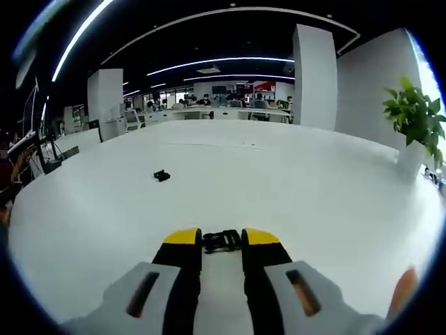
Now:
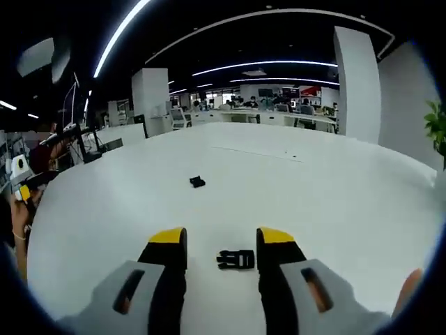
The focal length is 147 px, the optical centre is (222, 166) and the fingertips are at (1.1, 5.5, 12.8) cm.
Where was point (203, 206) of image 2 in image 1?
[171, 198]
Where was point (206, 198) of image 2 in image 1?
[171, 191]
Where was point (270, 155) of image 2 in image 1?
[229, 146]
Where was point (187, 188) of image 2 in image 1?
[151, 182]
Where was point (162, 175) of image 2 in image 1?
[124, 174]
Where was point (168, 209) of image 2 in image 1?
[137, 206]
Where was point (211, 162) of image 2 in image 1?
[173, 157]
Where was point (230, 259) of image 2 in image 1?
[216, 241]
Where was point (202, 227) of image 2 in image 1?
[174, 219]
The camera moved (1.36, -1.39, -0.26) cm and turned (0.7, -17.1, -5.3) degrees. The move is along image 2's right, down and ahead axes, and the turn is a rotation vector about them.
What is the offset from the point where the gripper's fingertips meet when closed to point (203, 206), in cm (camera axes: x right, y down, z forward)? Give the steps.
In image 1: (171, 198)
Lens distortion: too large to triangulate
Estimated depth: about 19.3 cm
Right of the camera: about -2.6 cm
Down from the camera: about 5.4 cm
Offset = (right, down, depth) - fingertips = (-2.6, 5.4, 19.3) - (1.1, 5.5, 12.8) = (-3.7, -0.1, 6.5) cm
If I closed now, would that point be between the fingertips? no
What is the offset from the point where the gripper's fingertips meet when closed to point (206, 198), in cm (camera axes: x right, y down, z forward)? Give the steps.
In image 1: (171, 191)
Lens distortion: too large to triangulate
Estimated depth: about 20.9 cm
Right of the camera: about -2.3 cm
Down from the camera: about 4.7 cm
Offset = (right, down, depth) - fingertips = (-2.3, 4.7, 20.9) - (1.1, 5.5, 12.8) = (-3.4, -0.8, 8.1) cm
If I closed now, would that point be between the fingertips? no
